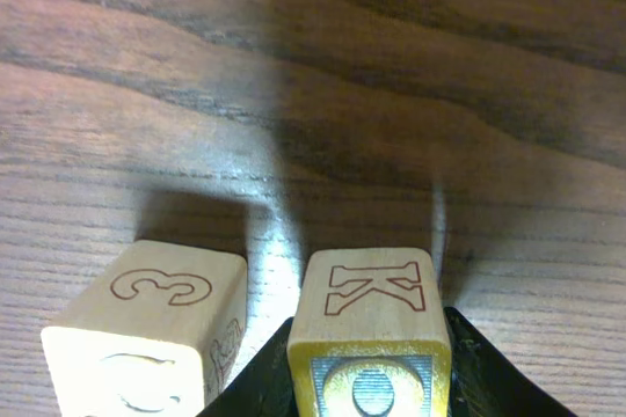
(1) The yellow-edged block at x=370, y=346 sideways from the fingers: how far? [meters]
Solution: 0.002 meters right
